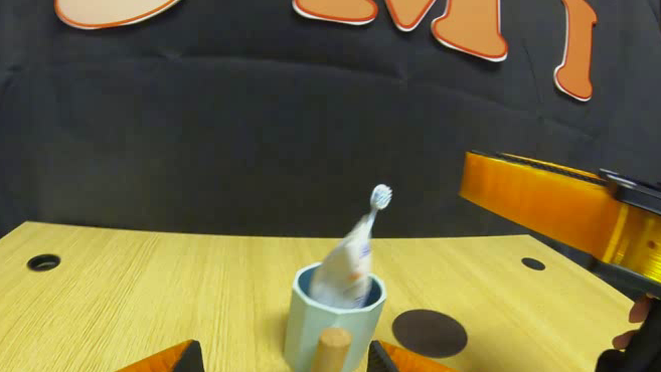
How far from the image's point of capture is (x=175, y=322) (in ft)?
0.988

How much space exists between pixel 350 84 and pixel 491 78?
27.1 centimetres

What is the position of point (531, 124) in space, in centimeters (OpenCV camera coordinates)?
(42.2, -14.9, 56.2)

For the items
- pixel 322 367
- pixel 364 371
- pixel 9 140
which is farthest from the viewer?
pixel 9 140

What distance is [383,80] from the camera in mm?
480

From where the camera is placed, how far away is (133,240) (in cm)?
45.5

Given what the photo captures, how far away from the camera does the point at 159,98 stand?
0.421 metres

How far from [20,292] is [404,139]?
0.645 metres

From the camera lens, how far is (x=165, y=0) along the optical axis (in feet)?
1.168

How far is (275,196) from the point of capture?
52.2 centimetres

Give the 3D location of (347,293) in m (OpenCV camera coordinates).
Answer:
(0.015, 0.089, 0.226)

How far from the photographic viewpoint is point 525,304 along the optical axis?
1.338ft

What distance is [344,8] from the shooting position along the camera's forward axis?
41.6cm

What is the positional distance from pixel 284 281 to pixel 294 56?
0.368 metres

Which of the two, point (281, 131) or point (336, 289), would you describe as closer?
point (336, 289)

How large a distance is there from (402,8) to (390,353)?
51.0 centimetres

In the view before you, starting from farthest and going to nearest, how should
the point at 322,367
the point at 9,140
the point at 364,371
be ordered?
the point at 9,140
the point at 364,371
the point at 322,367

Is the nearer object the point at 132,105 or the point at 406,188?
the point at 132,105

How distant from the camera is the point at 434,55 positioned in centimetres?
47.6

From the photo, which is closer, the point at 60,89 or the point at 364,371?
the point at 364,371

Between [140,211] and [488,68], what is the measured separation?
681 mm

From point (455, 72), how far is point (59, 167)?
0.713 m

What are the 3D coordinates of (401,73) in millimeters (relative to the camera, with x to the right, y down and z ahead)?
(119, -203, 480)
